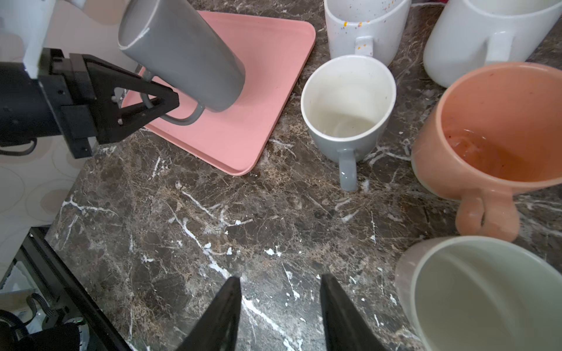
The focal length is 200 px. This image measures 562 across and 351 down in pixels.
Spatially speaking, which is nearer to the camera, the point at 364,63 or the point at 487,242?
the point at 487,242

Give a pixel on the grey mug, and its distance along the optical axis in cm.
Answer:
[182,54], 19.9 cm

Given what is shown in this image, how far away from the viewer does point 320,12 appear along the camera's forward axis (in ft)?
1.119

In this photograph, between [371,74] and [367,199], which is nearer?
[371,74]

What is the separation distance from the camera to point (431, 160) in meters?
0.165

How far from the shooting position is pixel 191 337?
6.0 cm

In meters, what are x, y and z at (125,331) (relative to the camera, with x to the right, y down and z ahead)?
(-0.242, 0.231, 0.307)

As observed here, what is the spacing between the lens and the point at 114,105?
19.0 cm

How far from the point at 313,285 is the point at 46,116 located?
0.296m

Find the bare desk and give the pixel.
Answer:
[182, 227]

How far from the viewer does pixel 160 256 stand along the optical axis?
321 millimetres

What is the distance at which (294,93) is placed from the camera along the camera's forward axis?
1.038ft

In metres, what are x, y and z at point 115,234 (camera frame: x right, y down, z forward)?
(-0.309, 0.106, 0.367)

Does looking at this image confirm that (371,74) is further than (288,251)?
No

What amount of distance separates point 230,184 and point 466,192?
275 mm

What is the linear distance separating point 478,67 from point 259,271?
1.055 feet

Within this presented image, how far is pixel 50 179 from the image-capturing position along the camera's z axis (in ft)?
1.516

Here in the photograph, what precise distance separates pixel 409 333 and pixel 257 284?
172mm

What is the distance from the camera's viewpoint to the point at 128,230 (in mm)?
359
